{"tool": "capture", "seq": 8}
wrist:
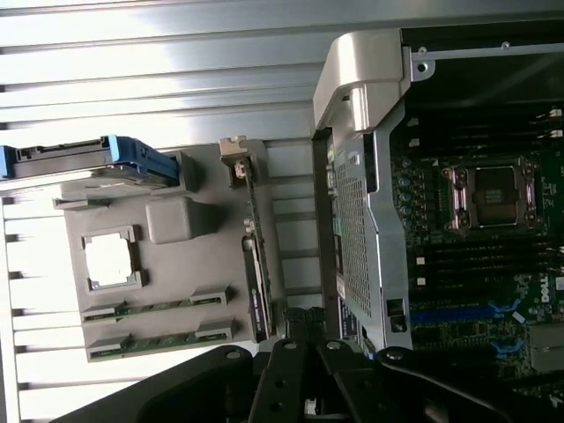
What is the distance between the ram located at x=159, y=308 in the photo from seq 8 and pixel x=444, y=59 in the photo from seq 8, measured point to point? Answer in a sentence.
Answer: In the real scene, the ram located at x=159, y=308 in the photo from seq 8 and pixel x=444, y=59 in the photo from seq 8 are separated by 32.0 centimetres, point to point.
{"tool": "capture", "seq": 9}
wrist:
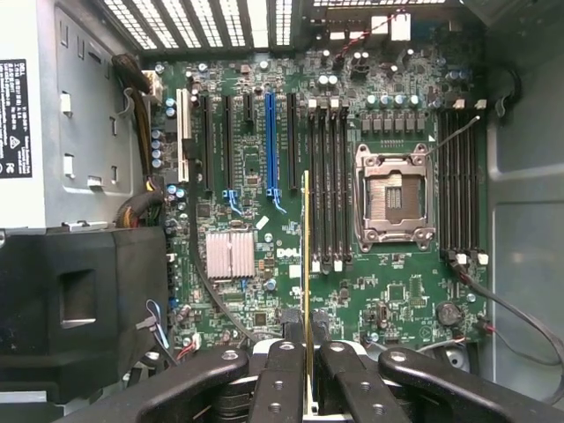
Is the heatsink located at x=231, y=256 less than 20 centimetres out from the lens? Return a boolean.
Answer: False
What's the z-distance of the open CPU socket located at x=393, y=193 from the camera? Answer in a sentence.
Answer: Seen from the camera, the open CPU socket located at x=393, y=193 lies at a depth of 33.5 centimetres.
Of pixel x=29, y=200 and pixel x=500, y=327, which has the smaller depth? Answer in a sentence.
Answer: The nearer to the camera, of pixel x=29, y=200 and pixel x=500, y=327, is pixel x=29, y=200.
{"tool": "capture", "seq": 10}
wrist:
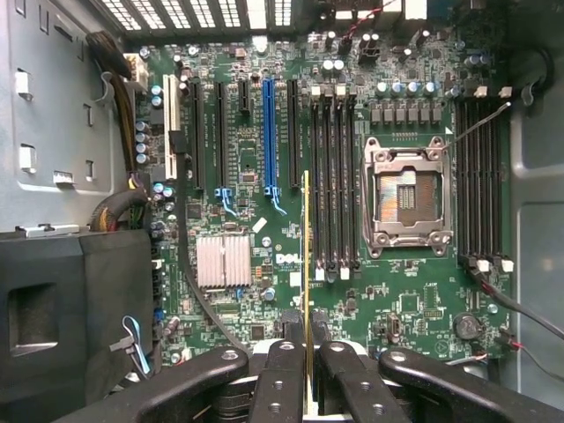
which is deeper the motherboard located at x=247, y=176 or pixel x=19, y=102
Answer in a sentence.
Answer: Of the motherboard located at x=247, y=176 and pixel x=19, y=102, the one with the larger depth is the motherboard located at x=247, y=176.
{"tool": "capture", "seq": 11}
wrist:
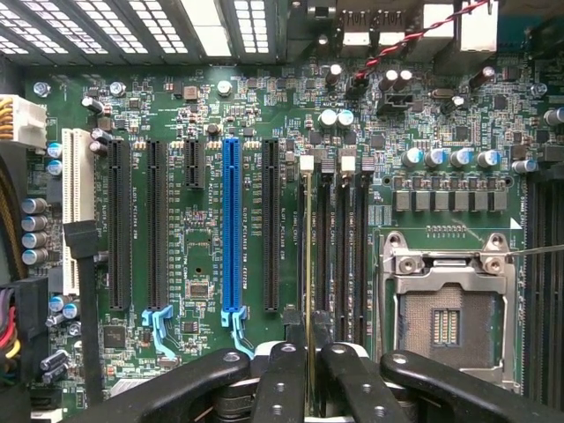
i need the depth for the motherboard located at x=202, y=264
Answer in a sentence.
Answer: The depth of the motherboard located at x=202, y=264 is 19.3 centimetres.
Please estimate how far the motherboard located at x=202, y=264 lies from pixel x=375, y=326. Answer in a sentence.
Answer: The distance from the motherboard located at x=202, y=264 to pixel x=375, y=326 is 10.2 centimetres.
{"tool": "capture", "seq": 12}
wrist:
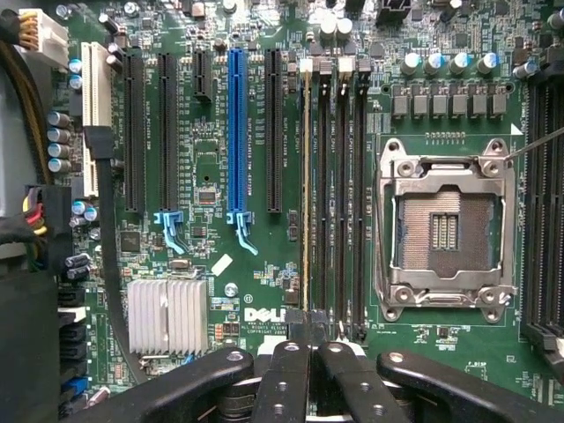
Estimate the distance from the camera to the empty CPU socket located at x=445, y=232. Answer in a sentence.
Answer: The distance between the camera and the empty CPU socket located at x=445, y=232 comes out to 19.6 centimetres.
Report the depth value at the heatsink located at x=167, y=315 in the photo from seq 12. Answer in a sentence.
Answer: From where the picture was taken, the heatsink located at x=167, y=315 in the photo from seq 12 is about 20.4 centimetres away.
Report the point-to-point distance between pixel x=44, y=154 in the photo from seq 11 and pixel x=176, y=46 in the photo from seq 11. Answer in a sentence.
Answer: Going straight from pixel x=44, y=154 in the photo from seq 11 to pixel x=176, y=46 in the photo from seq 11 covers 9.7 centimetres.
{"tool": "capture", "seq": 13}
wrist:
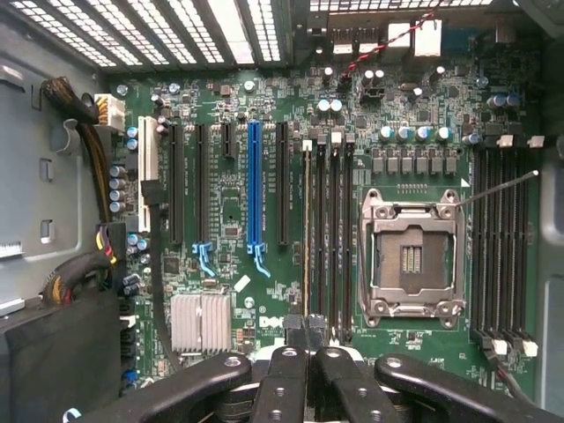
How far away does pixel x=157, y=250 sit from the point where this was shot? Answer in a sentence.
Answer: The picture puts pixel x=157, y=250 at a depth of 26.7 centimetres.
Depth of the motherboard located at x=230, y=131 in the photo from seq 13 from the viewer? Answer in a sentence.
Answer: The picture puts the motherboard located at x=230, y=131 in the photo from seq 13 at a depth of 25.8 centimetres.
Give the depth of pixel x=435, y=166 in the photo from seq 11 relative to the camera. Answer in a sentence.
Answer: Pixel x=435, y=166 in the photo from seq 11 sits 19.0 centimetres from the camera.
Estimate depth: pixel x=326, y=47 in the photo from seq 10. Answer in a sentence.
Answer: Pixel x=326, y=47 in the photo from seq 10 has a depth from the camera of 29.9 centimetres.
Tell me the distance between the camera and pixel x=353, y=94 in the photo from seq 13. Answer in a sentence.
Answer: The range from the camera to pixel x=353, y=94 in the photo from seq 13 is 26.0 centimetres.
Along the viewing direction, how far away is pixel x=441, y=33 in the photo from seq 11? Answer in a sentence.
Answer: From the look of it, pixel x=441, y=33 in the photo from seq 11 is 16.2 centimetres from the camera.
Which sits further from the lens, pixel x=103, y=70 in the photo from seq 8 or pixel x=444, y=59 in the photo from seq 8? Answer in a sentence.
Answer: Measured from the camera, the farther of pixel x=444, y=59 in the photo from seq 8 and pixel x=103, y=70 in the photo from seq 8 is pixel x=103, y=70 in the photo from seq 8.
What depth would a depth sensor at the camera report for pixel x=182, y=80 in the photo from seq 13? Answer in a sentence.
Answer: The camera sees pixel x=182, y=80 in the photo from seq 13 at a depth of 26.9 centimetres.
